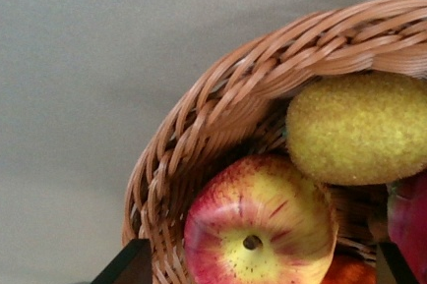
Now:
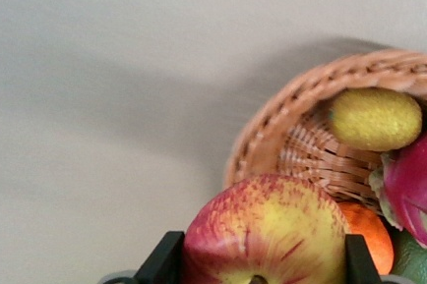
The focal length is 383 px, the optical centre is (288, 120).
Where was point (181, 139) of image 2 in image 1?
[90, 162]
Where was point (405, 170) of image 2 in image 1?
[426, 221]
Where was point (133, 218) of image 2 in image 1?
[44, 272]
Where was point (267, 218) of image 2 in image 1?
moved
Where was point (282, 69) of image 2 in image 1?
[224, 51]
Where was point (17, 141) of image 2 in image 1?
out of view
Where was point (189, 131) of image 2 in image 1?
[99, 151]
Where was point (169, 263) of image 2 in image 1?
on the gripper
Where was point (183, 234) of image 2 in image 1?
on the gripper
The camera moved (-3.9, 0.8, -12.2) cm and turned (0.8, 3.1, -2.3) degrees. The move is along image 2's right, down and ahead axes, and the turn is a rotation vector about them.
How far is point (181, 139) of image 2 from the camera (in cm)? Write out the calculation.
Match in image 1: (90, 162)
Lens distortion: small
With the camera's turn undone = (90, 162) rotated by (-0.8, -3.1, 2.3) degrees = (61, 160)
Shift in x = 61 - 181 = -120 px
Pixels from centre = 61 - 288 = -227 px
Depth = (focal length * move right - pixels from centre * move ahead) / shift = (383 * (-3.9) - (-227) * (-12.2)) / (-120) = (-1493.7 - 2769.4) / (-120) = -4263.1 / (-120) = 35.5 cm
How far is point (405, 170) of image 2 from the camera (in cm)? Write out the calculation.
Match in image 1: (426, 221)
Lens distortion: small
With the camera's turn undone = (426, 221) rotated by (-0.8, -3.1, 2.3) degrees = (399, 230)
Shift in y = 230 - 170 = 60 px
Pixels from centre = 230 - 120 = 110 px
Depth = (focal length * move down - pixels from centre * move ahead) / shift = (383 * 0.8 - 110 * (-12.2)) / 60 = (306.4 - (-1342)) / 60 = 1648.4 / 60 = 27.5 cm
